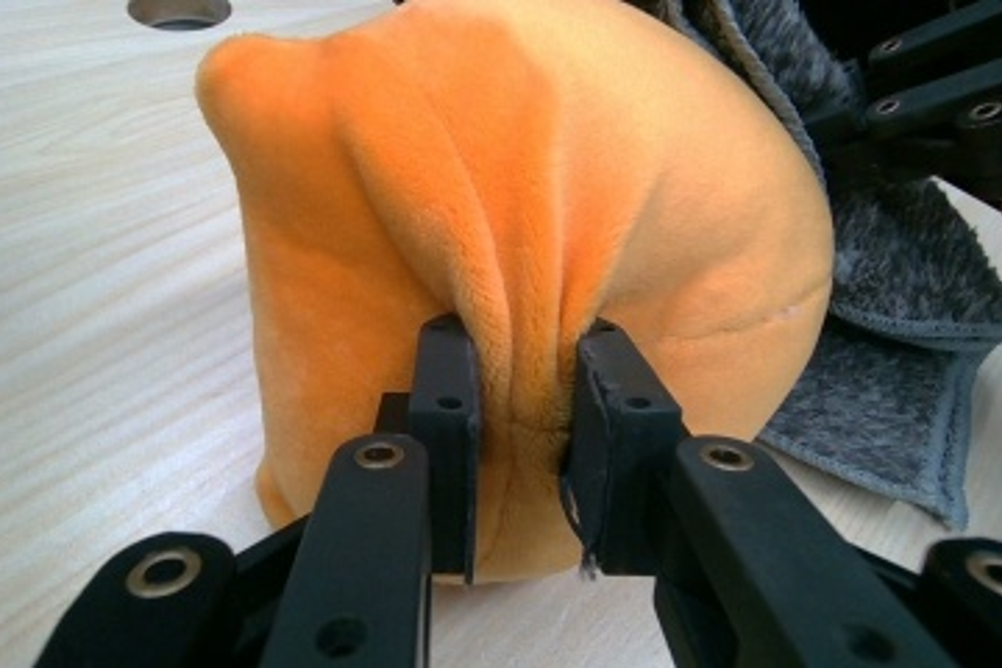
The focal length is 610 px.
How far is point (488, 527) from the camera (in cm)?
10.7
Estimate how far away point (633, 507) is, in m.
0.08
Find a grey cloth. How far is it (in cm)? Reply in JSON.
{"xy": [872, 421], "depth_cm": 19.7}
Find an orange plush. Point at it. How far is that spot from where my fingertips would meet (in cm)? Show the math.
Where the fingertips would meet: pixel (516, 374), depth: about 11.4 cm
Orange plush: pixel (510, 165), depth: about 9.4 cm
Forward = object depth - fingertip depth = 9.4 - 11.4 = -2.0 cm
Right of the fingertips: about -0.2 cm
Down from the fingertips: about -3.4 cm
Distance = sqrt(forward^2 + right^2 + down^2) = sqrt((-2.0)^2 + (-0.2)^2 + (-3.4)^2) = 3.9 cm
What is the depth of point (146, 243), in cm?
20.7
